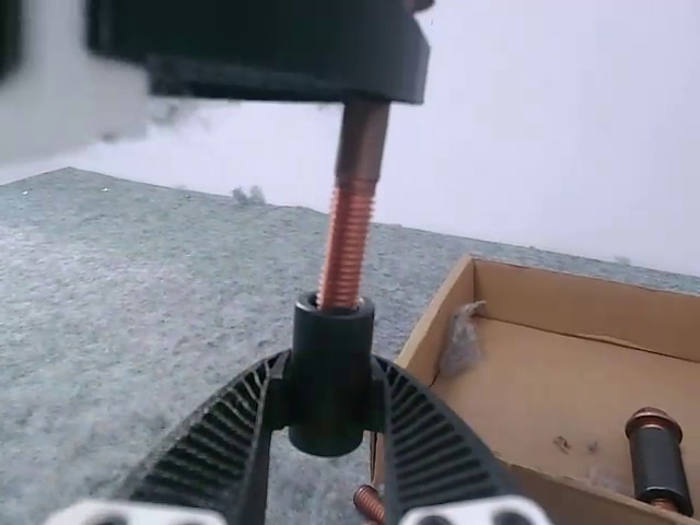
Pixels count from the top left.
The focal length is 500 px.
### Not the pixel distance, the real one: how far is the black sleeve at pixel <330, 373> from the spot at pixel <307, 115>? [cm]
42.8

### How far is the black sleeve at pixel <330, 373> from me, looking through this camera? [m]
0.111

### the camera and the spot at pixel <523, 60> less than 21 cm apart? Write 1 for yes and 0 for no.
0

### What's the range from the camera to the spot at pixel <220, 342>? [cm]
31.1

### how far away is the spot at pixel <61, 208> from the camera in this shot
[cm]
55.3

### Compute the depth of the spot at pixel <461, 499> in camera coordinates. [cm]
7.9

